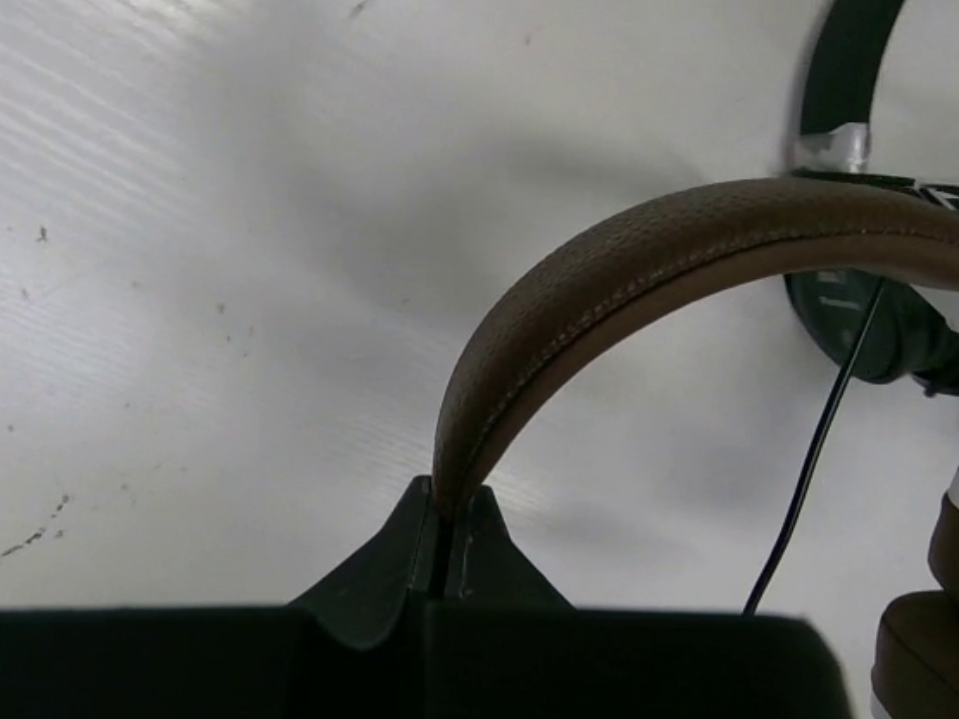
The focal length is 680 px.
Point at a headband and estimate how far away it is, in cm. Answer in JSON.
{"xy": [671, 257], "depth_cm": 10.7}
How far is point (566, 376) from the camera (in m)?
0.112
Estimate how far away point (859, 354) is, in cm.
24.5
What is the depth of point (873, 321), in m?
0.233
